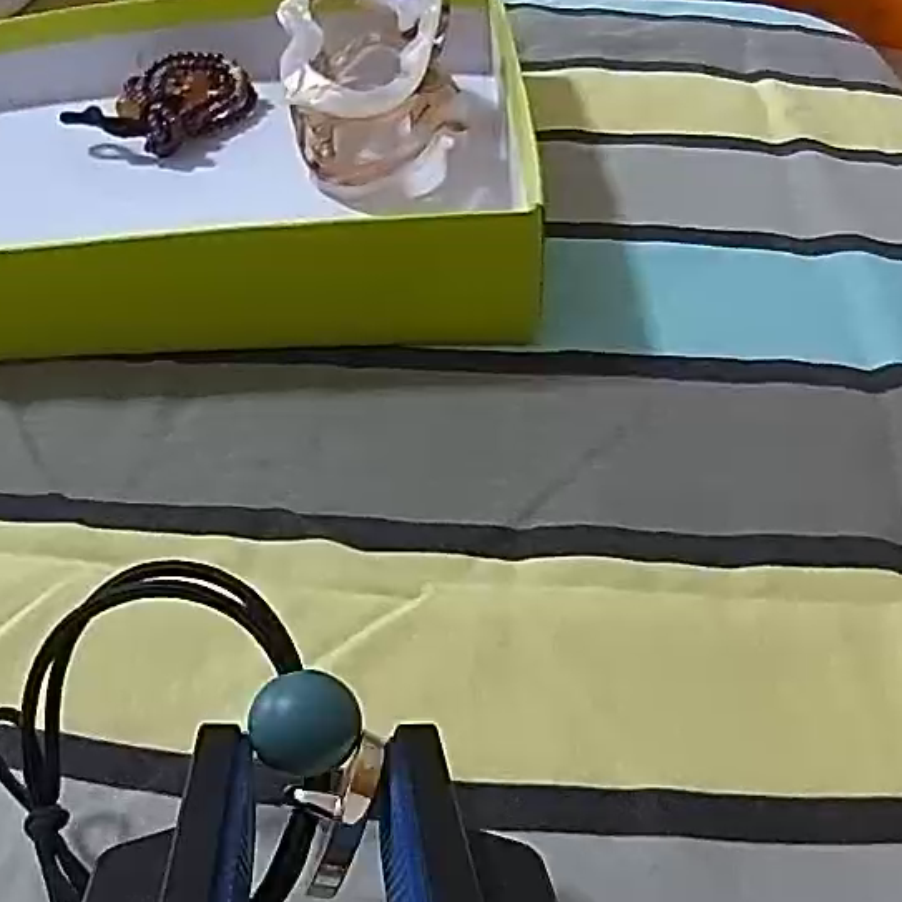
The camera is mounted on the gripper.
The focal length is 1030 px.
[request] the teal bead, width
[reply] 0.5 in
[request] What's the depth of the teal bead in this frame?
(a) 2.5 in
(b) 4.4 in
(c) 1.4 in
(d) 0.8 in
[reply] b
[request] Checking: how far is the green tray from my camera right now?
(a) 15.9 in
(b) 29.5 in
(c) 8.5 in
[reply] c
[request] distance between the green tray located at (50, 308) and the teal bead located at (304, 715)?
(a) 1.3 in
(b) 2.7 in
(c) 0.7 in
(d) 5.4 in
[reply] d
